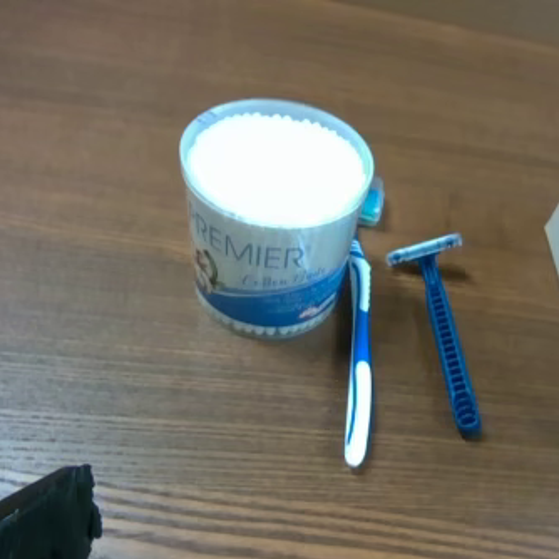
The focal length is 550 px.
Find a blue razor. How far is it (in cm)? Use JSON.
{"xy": [422, 251], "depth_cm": 29.8}
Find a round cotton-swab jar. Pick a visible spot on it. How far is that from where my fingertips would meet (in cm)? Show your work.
Where the fingertips would meet: at (355, 494), depth ≈ 9.5 cm
Round cotton-swab jar: at (275, 159), depth ≈ 22.4 cm
Forward = object depth - fingertip depth = 22.4 - 9.5 = 12.9 cm
Right of the fingertips ≈ -3.4 cm
Down from the fingertips ≈ -9.2 cm
Distance = √(forward² + right² + down²) = √(12.9² + (-3.4)² + (-9.2)²) = 16.2 cm
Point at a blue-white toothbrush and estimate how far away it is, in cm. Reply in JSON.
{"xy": [360, 390], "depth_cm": 23.8}
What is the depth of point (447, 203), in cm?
35.8
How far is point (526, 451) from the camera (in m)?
0.25
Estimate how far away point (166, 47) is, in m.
0.42
